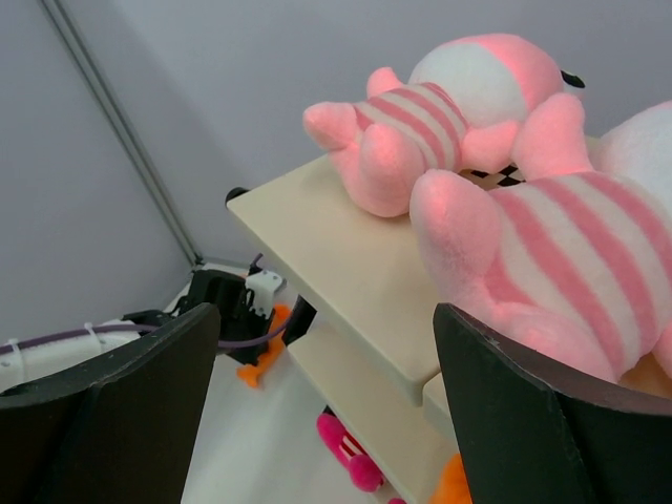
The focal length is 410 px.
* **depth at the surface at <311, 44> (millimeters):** 580
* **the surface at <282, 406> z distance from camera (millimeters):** 677
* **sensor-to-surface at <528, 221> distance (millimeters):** 147
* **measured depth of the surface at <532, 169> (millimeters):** 180
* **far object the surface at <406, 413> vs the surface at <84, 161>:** surface at <84, 161>
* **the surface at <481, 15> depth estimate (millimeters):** 471
